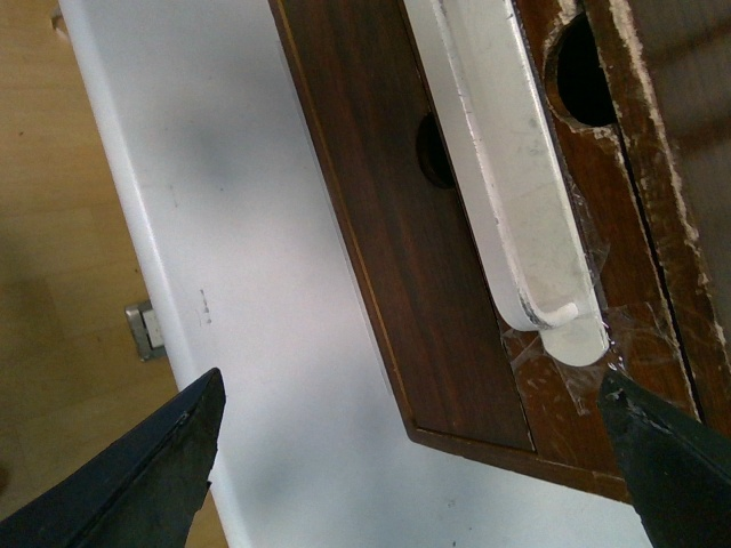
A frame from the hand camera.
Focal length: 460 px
point (183, 134) distance to camera: 27.7 cm
point (295, 401) depth from viewpoint: 29.0 cm
point (408, 387) / point (303, 489) distance: 9.3 cm
estimated depth of point (303, 489): 28.4 cm
